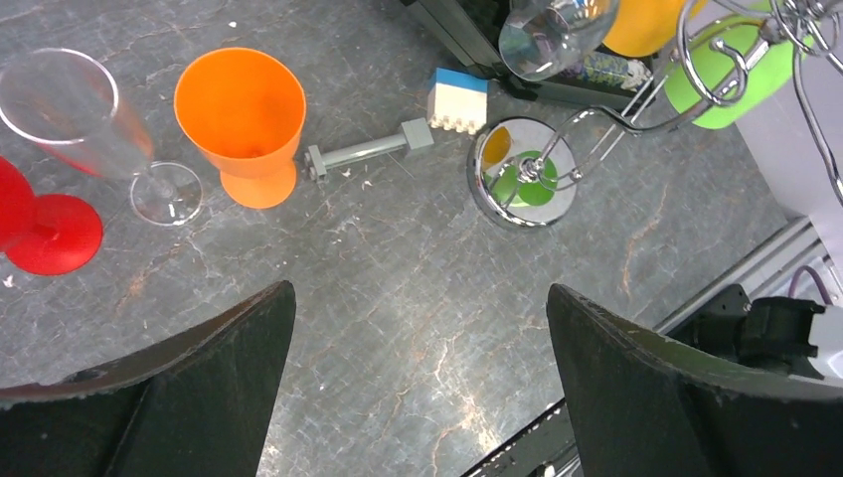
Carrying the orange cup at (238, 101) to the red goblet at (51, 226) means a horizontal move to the left in the frame.
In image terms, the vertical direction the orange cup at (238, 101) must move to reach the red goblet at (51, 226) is down.
